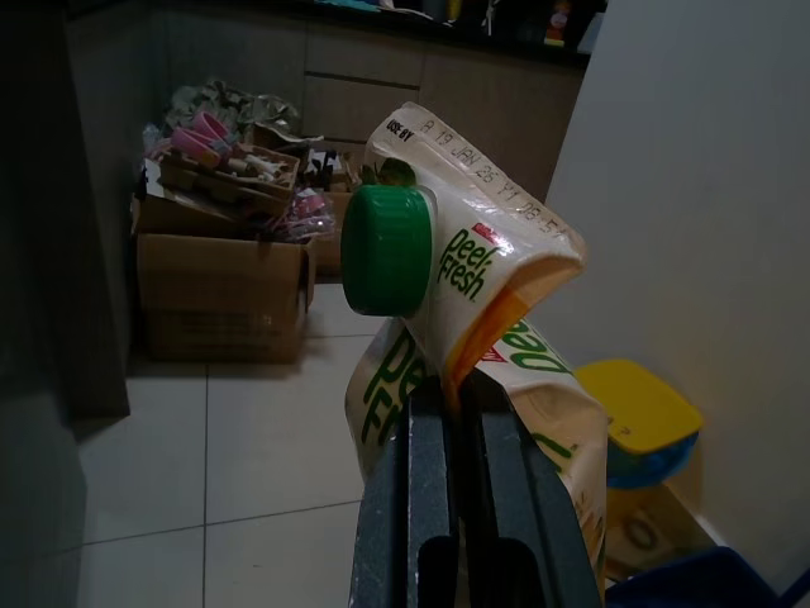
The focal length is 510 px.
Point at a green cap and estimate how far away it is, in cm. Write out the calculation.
Location: (386, 240)
Edge pixels: (386, 186), (386, 314)
Size in pixels = 314 - 186 = 128 px
Real size ≈ 2.7 cm
Distance = focal length * real size / size in pixels = 510 * 2.7 / 128 = 10.8 cm
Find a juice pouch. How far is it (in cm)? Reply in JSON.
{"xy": [453, 252], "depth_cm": 10.1}
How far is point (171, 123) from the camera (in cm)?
142.6
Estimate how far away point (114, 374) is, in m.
0.962
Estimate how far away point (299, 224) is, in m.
1.151
